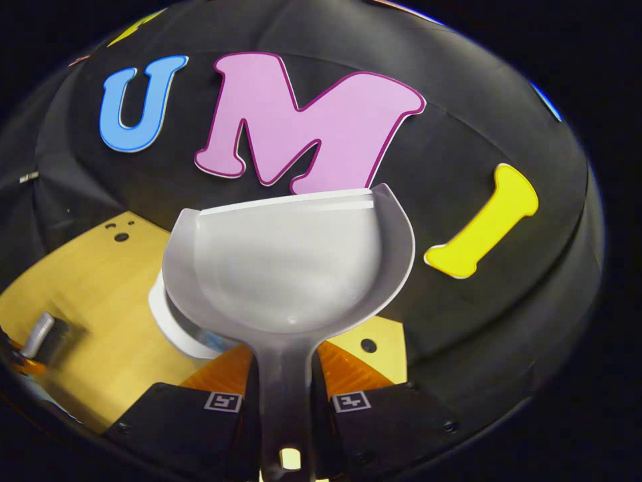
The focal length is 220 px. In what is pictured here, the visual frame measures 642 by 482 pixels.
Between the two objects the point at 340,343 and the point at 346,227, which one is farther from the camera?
the point at 340,343

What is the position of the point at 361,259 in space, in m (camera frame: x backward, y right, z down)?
(-0.176, 0.034, 0.017)

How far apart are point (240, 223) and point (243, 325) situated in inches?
4.16

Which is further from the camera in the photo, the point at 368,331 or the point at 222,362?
the point at 368,331

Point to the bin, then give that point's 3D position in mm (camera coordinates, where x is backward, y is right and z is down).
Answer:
(168, 325), at (-154, -145, 94)

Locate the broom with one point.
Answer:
(39, 333)

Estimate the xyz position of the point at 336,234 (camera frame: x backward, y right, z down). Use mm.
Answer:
(-186, 14, -6)

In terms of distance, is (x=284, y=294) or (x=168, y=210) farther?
(x=168, y=210)

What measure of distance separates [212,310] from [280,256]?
77 millimetres

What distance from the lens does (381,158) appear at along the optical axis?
320 millimetres

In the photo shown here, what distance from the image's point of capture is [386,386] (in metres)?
0.07

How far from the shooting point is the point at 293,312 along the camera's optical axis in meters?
0.16

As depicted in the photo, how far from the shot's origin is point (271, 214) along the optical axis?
193 millimetres

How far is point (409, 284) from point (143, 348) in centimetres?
59.5

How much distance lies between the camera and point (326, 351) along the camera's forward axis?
117mm

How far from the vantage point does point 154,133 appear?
312 mm

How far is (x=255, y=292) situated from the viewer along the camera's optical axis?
6.56 inches

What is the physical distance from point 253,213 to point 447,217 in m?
0.35

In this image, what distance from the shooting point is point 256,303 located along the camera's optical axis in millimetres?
162
